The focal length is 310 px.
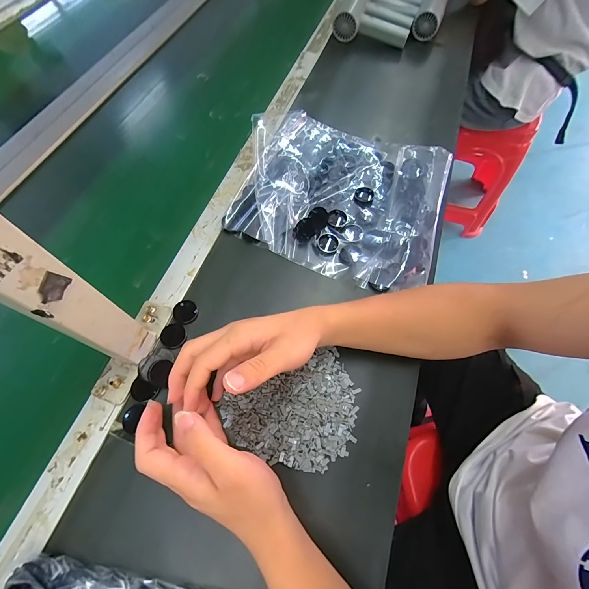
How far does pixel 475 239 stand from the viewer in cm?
126.1

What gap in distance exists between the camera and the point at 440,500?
503 mm

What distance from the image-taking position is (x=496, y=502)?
38.1 centimetres

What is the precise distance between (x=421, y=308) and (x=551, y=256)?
50.46 inches

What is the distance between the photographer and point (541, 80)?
2.566 feet

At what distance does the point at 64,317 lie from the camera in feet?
0.77

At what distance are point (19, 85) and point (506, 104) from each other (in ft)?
4.79

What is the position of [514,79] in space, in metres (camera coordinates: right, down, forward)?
(0.583, -0.568, 0.811)

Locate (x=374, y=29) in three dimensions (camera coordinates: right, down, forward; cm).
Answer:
(16.6, -54.9, 63.6)

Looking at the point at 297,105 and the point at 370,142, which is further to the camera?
the point at 297,105

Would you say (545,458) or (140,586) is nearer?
(140,586)

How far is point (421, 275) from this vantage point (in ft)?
1.36

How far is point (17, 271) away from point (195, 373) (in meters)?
0.14

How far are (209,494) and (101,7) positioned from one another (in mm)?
1365

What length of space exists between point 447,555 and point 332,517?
27.8 centimetres

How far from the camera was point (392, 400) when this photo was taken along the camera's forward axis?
35.4 cm

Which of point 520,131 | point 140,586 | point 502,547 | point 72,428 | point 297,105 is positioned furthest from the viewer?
point 520,131

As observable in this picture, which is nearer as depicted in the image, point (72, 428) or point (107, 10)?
point (72, 428)

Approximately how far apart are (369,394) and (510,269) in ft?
4.05

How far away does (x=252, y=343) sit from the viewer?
28.2 centimetres

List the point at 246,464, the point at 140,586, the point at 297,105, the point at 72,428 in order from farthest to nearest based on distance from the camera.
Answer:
the point at 297,105, the point at 72,428, the point at 140,586, the point at 246,464

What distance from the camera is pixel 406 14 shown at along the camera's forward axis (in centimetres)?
65.3

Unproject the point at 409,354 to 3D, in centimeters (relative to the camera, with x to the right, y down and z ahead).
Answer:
(13.1, 6.8, 35.0)
